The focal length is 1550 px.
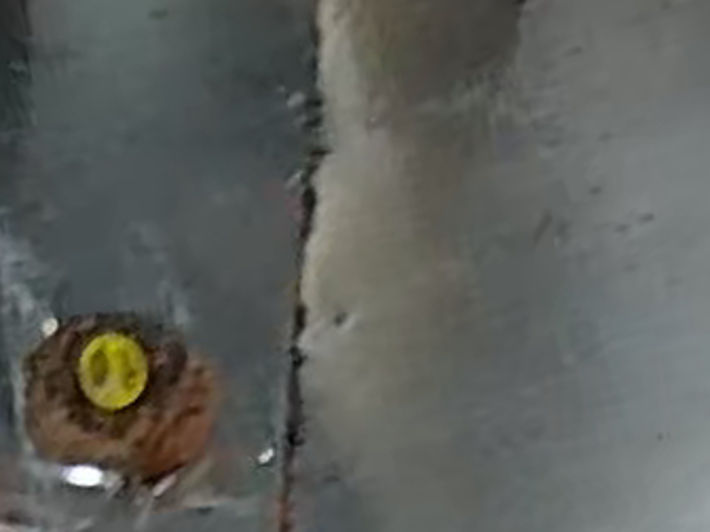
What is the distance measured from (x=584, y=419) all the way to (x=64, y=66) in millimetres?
426

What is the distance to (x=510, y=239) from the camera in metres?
0.911

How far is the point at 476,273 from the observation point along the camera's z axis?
89.5cm

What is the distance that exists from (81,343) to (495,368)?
0.219 meters

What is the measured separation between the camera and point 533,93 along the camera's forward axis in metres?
0.998

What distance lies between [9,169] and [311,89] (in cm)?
19.8

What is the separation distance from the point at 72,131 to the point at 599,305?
1.128ft

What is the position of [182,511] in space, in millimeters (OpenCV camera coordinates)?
(-86, 124, 784)

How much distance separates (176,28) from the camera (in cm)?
105.8

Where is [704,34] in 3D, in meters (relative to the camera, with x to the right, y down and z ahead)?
(0.233, -0.155, 1.033)

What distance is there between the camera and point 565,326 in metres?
0.858

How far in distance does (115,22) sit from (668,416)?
47.6 centimetres

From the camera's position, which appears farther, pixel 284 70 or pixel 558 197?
pixel 284 70

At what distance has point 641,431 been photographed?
2.629ft

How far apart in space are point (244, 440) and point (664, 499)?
22.1cm

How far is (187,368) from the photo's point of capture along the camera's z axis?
0.810 meters

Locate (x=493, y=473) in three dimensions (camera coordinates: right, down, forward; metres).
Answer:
(0.071, 0.108, 0.797)

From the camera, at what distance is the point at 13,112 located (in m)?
0.994

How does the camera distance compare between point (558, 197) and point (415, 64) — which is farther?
point (415, 64)

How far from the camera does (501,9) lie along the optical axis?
3.480 ft
